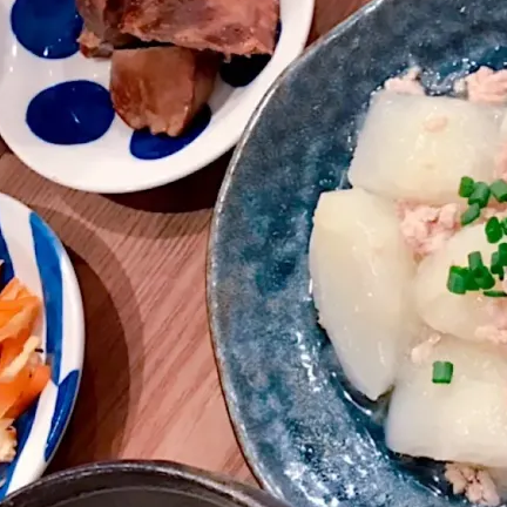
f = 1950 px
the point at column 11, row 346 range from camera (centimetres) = 59.5
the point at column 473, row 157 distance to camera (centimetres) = 56.0
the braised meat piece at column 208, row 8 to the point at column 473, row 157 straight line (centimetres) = 10.0
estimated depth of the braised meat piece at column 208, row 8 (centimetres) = 60.1
